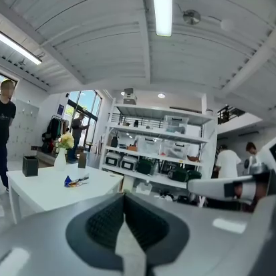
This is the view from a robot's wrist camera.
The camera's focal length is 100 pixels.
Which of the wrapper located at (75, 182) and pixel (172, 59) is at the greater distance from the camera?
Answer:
pixel (172, 59)
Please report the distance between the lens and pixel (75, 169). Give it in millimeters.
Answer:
approx. 814 millimeters
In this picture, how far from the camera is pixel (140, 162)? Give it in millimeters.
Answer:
approx. 1778 millimeters
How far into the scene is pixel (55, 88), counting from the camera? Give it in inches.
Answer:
approx. 107.9 inches
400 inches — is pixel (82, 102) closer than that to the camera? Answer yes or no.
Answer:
yes
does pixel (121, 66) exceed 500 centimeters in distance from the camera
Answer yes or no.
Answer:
no
